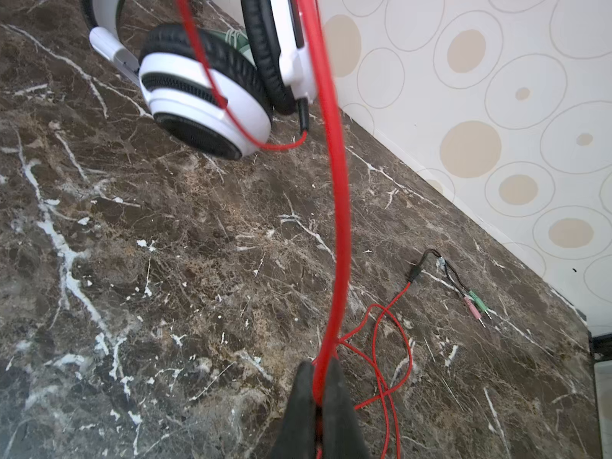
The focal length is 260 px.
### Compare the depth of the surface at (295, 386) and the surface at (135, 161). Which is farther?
the surface at (135, 161)

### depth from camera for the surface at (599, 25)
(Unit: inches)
roughly 12.4 inches

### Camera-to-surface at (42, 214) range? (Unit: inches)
roughly 11.3 inches

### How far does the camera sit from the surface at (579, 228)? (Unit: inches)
roughly 16.8 inches

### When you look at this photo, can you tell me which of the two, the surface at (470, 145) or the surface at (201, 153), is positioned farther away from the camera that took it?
the surface at (470, 145)

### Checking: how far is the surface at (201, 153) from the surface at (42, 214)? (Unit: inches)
roughly 7.4 inches

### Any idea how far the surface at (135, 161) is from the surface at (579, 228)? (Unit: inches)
roughly 28.2 inches

